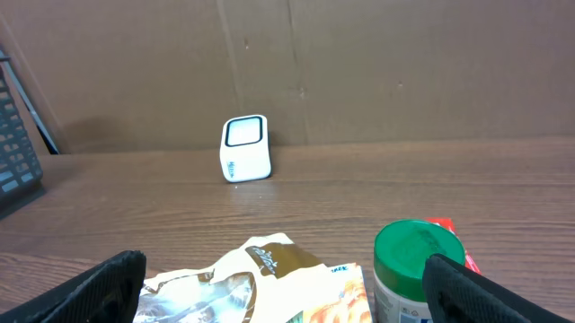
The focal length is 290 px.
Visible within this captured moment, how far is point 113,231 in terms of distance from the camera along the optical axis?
46.2cm

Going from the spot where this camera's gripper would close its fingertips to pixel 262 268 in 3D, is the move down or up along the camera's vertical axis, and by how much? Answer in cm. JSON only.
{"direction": "down", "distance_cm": 7.0}

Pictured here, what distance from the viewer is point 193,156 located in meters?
0.699

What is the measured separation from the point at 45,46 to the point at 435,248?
3.148 feet

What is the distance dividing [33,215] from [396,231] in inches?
25.81

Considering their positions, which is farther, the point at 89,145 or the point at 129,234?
the point at 89,145

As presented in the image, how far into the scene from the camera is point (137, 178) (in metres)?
0.630

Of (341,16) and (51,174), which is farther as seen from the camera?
(51,174)

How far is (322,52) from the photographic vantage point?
21.94 inches

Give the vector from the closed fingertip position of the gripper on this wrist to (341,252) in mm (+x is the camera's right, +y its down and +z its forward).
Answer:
(67, 74, 249)

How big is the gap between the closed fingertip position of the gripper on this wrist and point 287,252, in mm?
229

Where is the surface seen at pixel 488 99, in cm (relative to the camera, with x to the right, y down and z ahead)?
(36.4, -11.0, 51.7)

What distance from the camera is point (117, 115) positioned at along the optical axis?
0.770m

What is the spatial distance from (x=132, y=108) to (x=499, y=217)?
0.790m

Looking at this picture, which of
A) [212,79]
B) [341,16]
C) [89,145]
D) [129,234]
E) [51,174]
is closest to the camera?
[129,234]

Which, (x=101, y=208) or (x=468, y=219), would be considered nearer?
(x=468, y=219)

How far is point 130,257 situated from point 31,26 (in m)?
0.931

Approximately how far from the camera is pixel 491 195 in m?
0.395

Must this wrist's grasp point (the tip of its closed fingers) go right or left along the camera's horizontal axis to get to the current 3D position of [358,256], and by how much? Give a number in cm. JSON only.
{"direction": "right", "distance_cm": 8.5}

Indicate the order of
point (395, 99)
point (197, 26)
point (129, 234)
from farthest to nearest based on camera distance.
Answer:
point (197, 26)
point (395, 99)
point (129, 234)

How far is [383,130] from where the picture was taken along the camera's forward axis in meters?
0.594

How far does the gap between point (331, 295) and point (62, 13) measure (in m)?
0.846

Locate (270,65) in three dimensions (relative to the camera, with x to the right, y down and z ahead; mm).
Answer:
(-29, -195, 595)

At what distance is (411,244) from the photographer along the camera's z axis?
0.222m

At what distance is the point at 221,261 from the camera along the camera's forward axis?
352mm

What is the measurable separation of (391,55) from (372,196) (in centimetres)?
27.0

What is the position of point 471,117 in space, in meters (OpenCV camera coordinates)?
(0.347, -0.081, 0.538)
